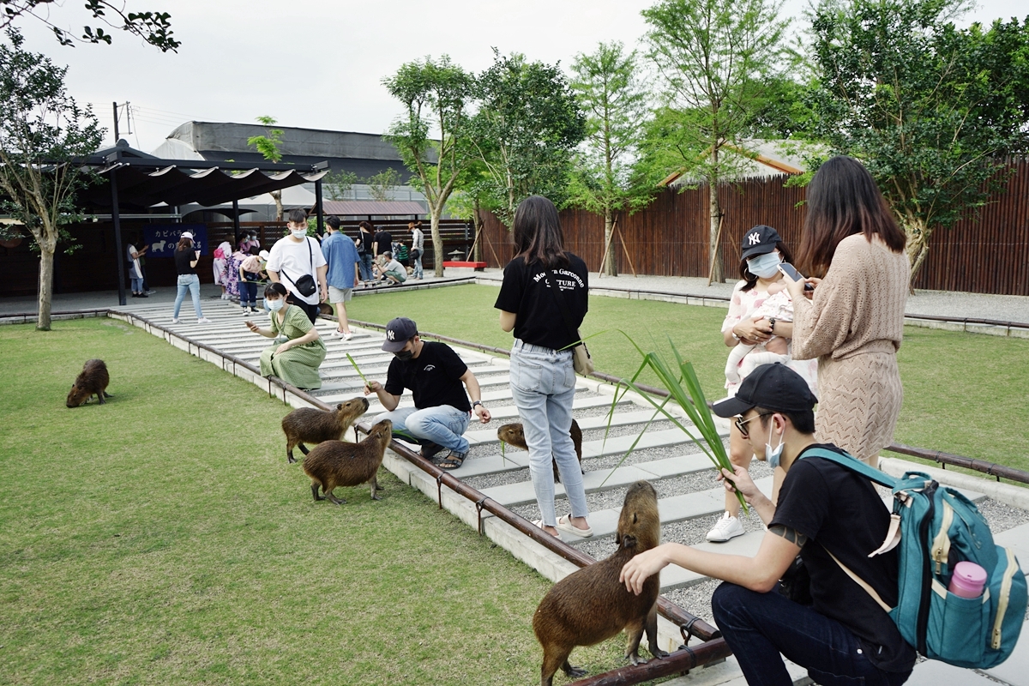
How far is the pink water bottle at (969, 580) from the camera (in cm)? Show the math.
Endpoints: (974, 562), (962, 597)
Actual size ≈ 9.1 cm
Size in pixels = sqrt((974 - 962)^2 + (597 - 562)^2) = 37 px
Focal length ≈ 740 px
Distance = focal length * actual size / size in pixels = 740 * 9.1 / 37 = 182.0 cm
